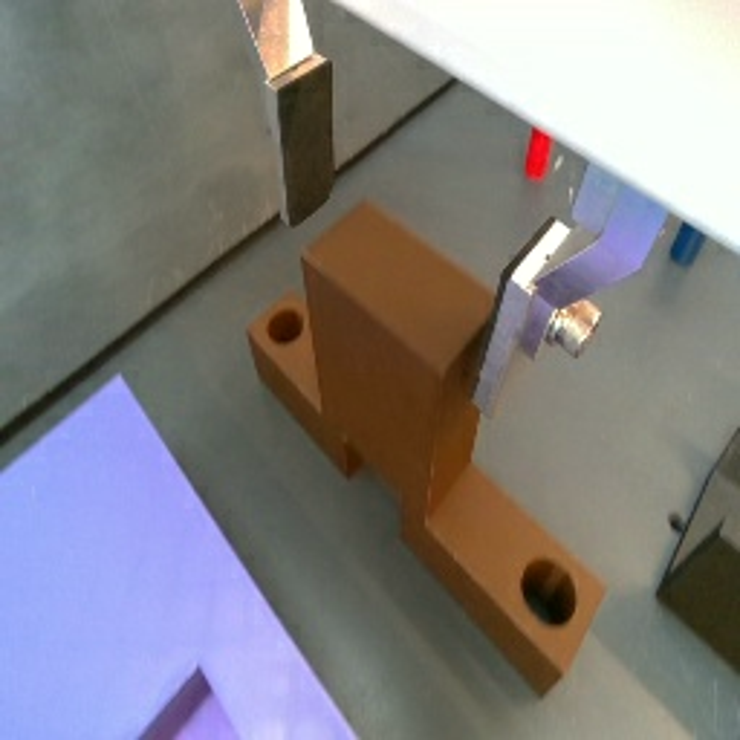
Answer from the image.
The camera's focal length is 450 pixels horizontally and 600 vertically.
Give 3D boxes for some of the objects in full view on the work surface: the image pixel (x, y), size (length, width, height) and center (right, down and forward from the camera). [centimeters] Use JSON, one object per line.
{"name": "brown plastic block", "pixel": [536, 602], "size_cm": [6.2, 3.2, 3.0], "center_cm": [5.2, 6.2, 18.1]}

